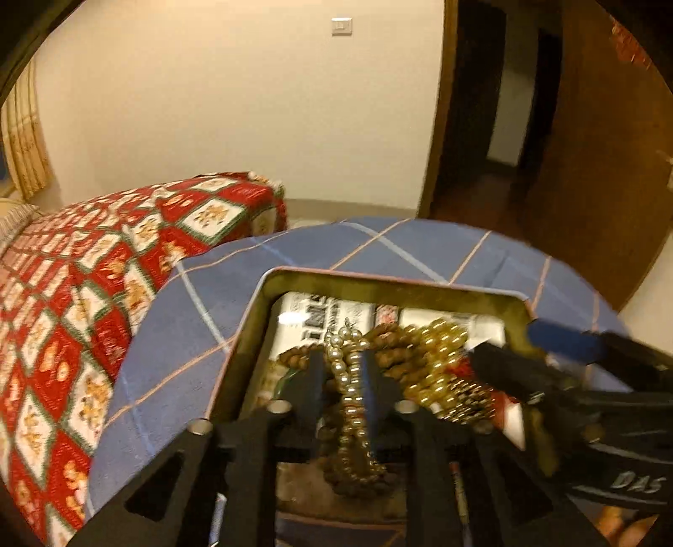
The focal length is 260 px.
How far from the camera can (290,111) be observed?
100.0 centimetres

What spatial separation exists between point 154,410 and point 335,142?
4.141 feet

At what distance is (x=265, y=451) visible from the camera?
58 mm

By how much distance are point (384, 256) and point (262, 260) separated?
0.388ft

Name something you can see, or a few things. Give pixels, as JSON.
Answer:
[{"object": "pearl necklace", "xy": [351, 391]}, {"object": "red patterned cover", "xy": [105, 269]}]

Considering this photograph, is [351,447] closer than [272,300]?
Yes

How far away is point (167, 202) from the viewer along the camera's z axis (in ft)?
1.140

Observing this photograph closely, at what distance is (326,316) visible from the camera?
7.64 inches

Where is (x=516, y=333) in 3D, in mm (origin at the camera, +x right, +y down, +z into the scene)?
(140, 34, 167)

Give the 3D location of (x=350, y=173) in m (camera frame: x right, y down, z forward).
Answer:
(0.056, -0.592, 1.219)

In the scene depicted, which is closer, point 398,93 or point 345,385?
point 345,385

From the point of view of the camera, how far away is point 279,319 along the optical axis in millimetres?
193

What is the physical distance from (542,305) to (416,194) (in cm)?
119.9

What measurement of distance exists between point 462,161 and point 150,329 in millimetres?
3129

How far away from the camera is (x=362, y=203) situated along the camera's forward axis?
1343mm

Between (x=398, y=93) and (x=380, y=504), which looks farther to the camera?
(x=398, y=93)

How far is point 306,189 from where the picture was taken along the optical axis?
131.4 cm

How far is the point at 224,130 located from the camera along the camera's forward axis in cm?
107.4
